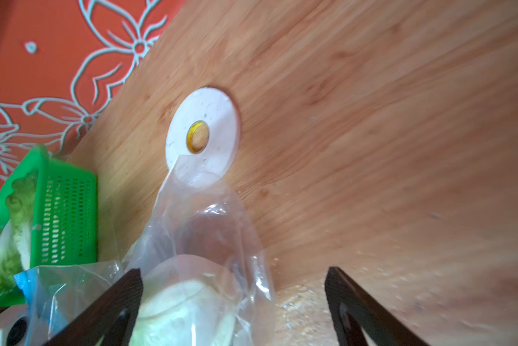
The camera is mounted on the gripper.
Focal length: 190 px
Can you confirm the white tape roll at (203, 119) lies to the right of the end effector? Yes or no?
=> no
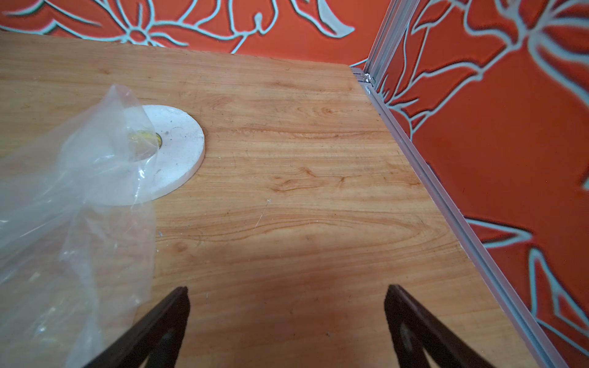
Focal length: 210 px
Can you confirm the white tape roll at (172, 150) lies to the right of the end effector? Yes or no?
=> no
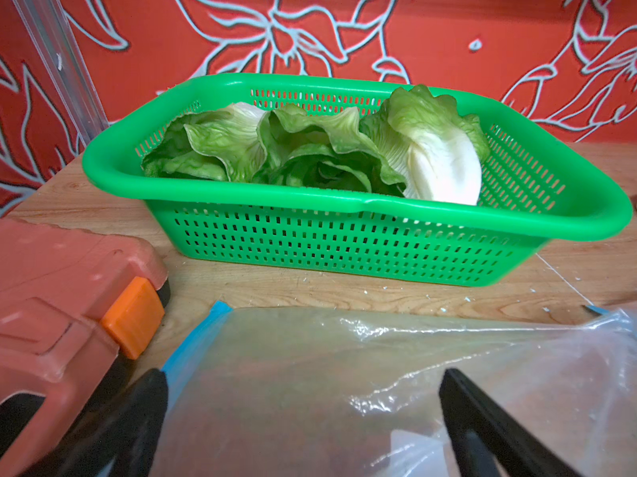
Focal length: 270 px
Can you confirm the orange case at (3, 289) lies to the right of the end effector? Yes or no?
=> no
